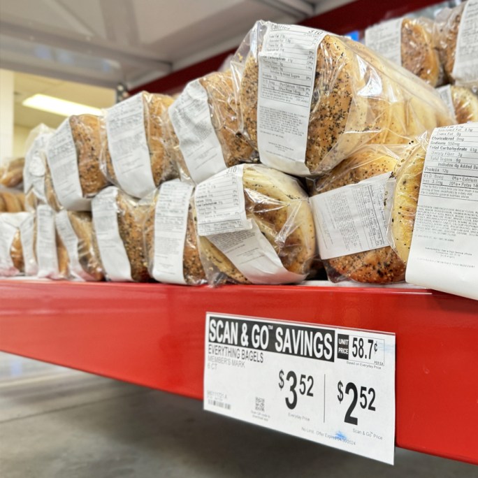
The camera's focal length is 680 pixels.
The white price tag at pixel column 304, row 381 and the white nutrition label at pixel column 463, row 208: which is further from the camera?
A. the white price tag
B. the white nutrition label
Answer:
A
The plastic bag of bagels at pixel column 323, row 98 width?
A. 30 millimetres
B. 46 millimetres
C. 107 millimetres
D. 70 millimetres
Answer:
C
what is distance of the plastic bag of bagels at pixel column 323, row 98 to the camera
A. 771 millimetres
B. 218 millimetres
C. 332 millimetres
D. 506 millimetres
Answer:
D
